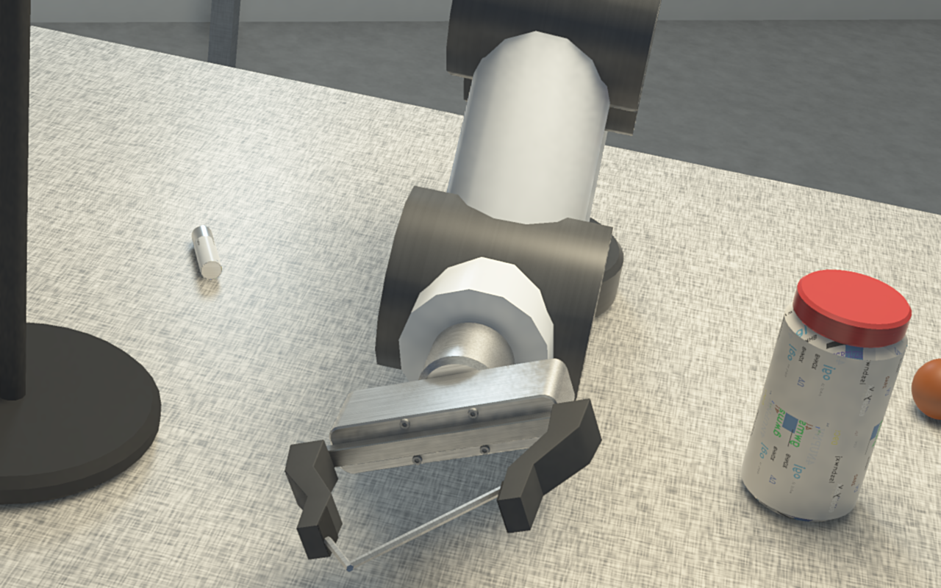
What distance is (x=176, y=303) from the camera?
1020 millimetres

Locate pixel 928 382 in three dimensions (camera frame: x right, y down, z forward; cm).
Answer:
(29.2, 5.6, 101.2)

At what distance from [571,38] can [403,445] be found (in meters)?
0.257

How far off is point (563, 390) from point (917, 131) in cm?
360.1

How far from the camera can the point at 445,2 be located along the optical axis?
4321mm

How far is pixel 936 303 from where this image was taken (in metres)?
1.176

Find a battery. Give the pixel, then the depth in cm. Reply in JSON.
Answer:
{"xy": [206, 252], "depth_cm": 105.5}

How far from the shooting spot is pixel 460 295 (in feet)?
2.630

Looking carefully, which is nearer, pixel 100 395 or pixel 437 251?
pixel 437 251

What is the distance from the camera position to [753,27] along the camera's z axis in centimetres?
468.5

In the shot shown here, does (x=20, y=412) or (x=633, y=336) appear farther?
(x=633, y=336)

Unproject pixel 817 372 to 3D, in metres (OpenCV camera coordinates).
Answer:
(0.188, 0.042, 0.861)

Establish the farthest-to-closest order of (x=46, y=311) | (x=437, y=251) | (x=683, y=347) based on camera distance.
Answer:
(x=683, y=347) → (x=46, y=311) → (x=437, y=251)

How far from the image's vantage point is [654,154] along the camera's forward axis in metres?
3.752

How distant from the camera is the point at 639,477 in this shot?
3.036ft

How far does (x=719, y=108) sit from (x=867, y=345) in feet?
10.797

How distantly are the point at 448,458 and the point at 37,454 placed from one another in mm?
229

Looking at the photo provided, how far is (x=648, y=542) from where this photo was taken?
34.34 inches
